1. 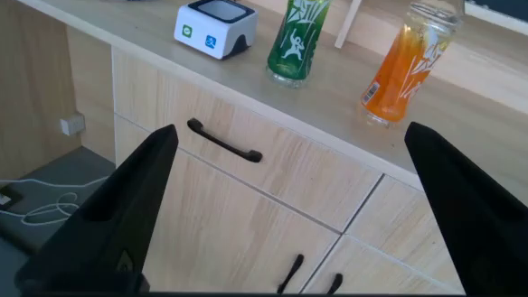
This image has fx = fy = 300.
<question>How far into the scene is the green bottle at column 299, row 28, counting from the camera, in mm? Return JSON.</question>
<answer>{"result_mm": 380}</answer>
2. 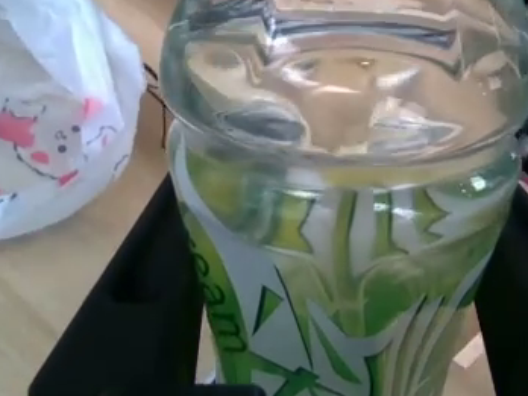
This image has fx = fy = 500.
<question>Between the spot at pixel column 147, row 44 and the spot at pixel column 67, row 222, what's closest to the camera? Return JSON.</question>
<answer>{"result": "spot at pixel column 67, row 222"}</answer>
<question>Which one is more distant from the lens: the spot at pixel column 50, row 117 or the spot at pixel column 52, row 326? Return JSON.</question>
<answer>{"result": "spot at pixel column 50, row 117"}</answer>
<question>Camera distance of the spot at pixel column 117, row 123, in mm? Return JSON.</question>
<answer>{"result_mm": 402}</answer>
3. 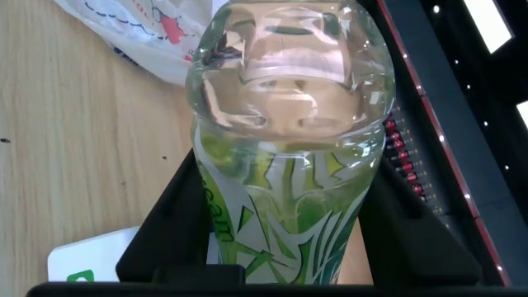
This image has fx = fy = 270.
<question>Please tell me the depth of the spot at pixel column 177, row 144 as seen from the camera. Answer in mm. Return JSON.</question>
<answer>{"result_mm": 294}</answer>
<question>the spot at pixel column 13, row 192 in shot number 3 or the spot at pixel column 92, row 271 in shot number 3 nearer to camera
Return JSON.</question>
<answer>{"result": "spot at pixel column 92, row 271 in shot number 3"}</answer>
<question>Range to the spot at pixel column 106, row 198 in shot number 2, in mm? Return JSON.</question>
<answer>{"result_mm": 440}</answer>
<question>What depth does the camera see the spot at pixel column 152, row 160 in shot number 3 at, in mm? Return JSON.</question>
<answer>{"result_mm": 248}</answer>
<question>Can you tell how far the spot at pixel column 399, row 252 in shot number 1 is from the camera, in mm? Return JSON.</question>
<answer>{"result_mm": 427}</answer>
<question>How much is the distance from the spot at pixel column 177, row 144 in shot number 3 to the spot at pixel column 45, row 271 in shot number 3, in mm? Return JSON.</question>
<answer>{"result_mm": 170}</answer>
